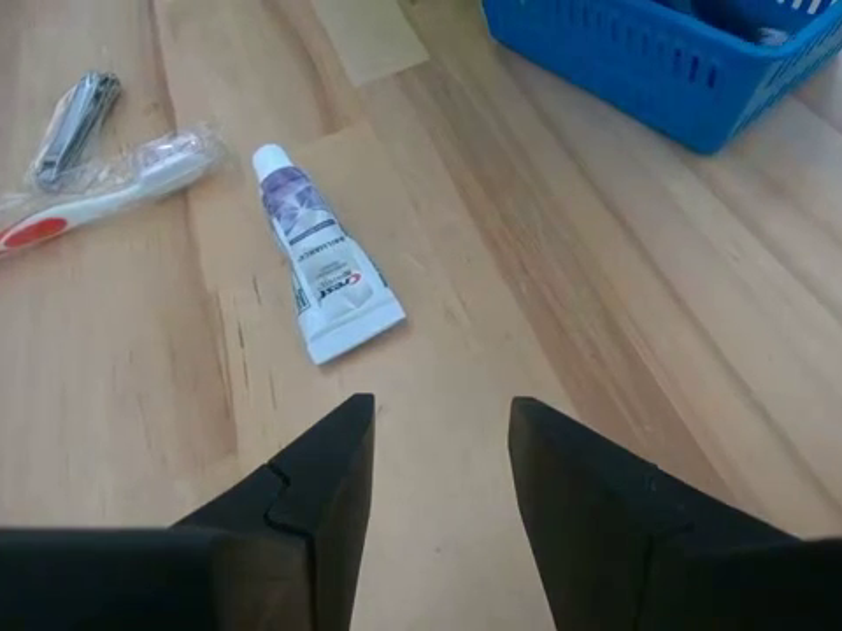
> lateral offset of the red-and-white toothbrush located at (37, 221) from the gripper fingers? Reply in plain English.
The left-right offset of the red-and-white toothbrush located at (37, 221) with respect to the end effector is 17.7 cm left.
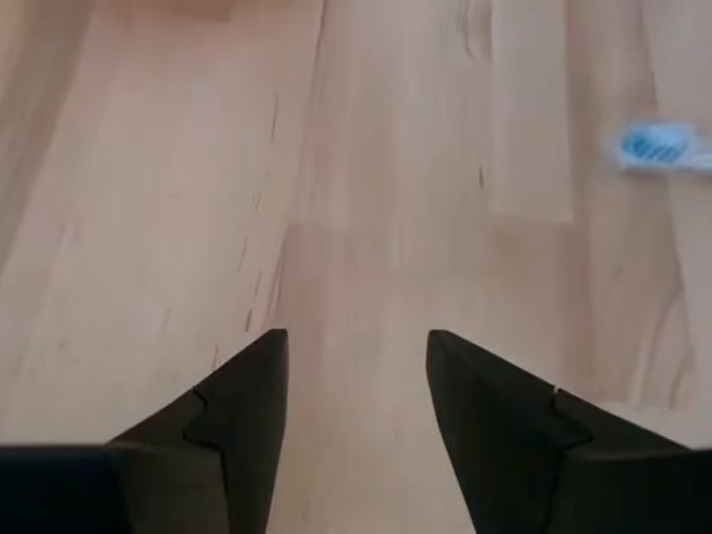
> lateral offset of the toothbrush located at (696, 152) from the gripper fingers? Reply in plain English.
The left-right offset of the toothbrush located at (696, 152) with respect to the end effector is 18.7 cm right.
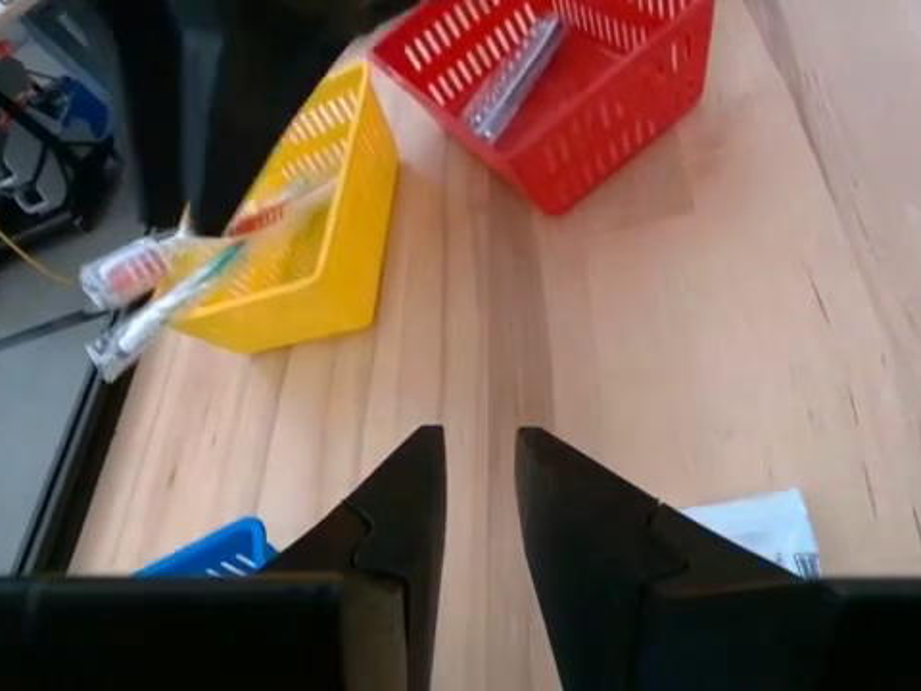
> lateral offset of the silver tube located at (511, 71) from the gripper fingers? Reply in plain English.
The left-right offset of the silver tube located at (511, 71) with respect to the end effector is 3.5 cm right.
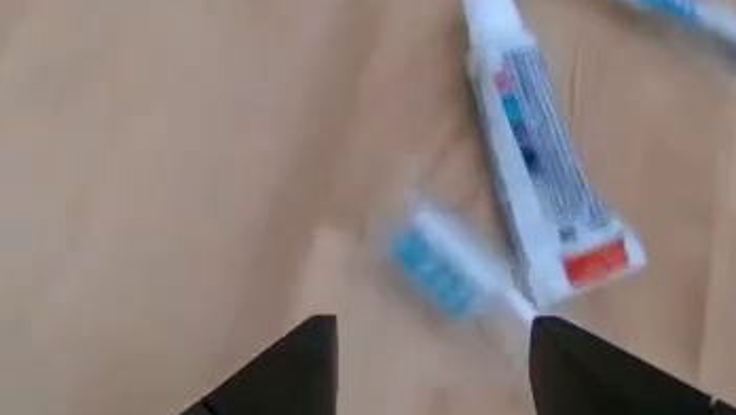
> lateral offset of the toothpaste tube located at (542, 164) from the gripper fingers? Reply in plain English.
The left-right offset of the toothpaste tube located at (542, 164) with respect to the end effector is 4.2 cm right.
